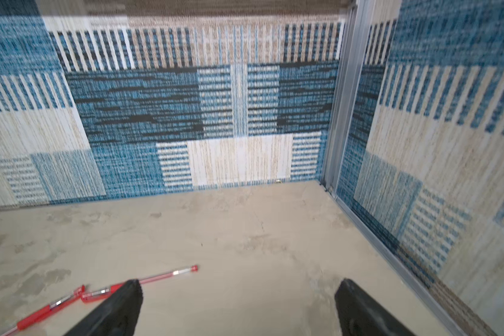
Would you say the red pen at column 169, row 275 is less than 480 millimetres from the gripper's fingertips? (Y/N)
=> Y
